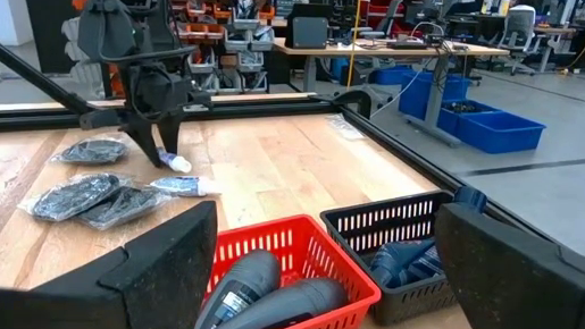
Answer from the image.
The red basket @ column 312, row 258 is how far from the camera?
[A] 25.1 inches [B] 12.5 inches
[B] 12.5 inches
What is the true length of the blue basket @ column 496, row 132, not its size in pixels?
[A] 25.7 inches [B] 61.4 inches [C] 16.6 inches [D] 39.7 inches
[A] 25.7 inches
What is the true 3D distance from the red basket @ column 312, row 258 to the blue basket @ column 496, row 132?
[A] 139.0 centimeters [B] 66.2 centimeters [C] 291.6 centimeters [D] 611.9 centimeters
[C] 291.6 centimeters
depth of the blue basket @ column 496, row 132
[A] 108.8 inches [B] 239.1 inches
[A] 108.8 inches
